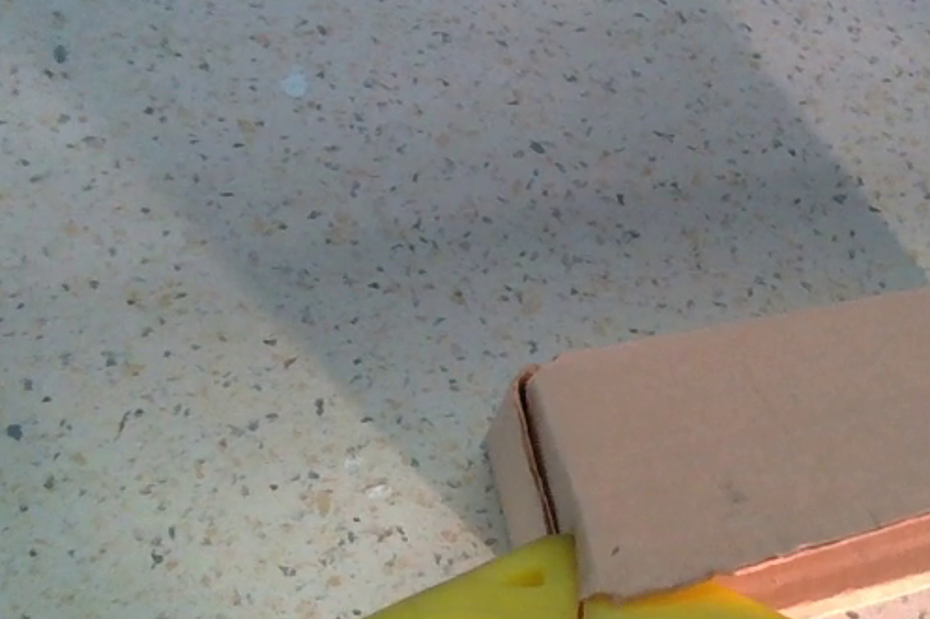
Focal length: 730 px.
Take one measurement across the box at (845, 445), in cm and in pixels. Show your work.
Real span ≈ 4.5 cm
Edges: (821, 308), (873, 599)
Apparent span = sqrt((873 - 821)^2 + (599 - 308)^2) = 296 px
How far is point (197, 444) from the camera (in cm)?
18.5
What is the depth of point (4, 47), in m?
0.201
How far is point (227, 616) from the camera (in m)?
0.177
